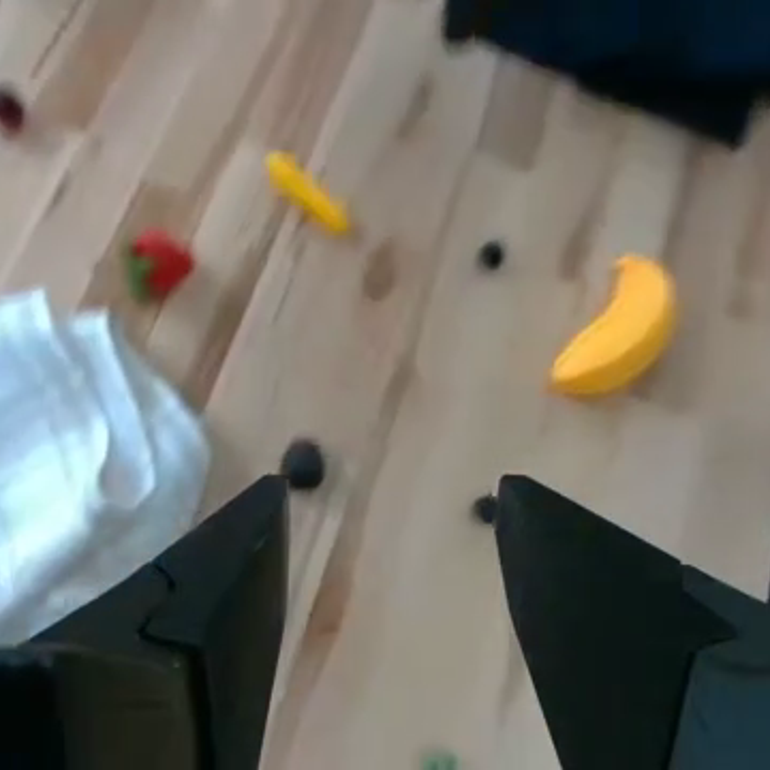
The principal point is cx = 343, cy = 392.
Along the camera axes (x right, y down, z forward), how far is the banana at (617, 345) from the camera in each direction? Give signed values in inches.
5.8, -1.0, 14.5
